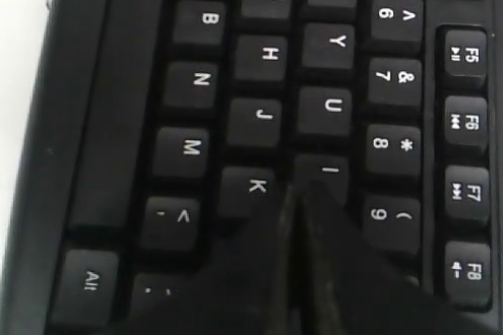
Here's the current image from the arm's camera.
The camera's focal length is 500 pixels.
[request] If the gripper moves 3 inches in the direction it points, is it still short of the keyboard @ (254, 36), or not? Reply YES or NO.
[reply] NO.
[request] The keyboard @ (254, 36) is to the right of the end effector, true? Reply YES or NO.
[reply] NO.
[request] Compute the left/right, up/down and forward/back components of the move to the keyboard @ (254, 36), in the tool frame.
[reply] Left by 0.5 inches, up by 1.6 inches, forward by 1.7 inches.
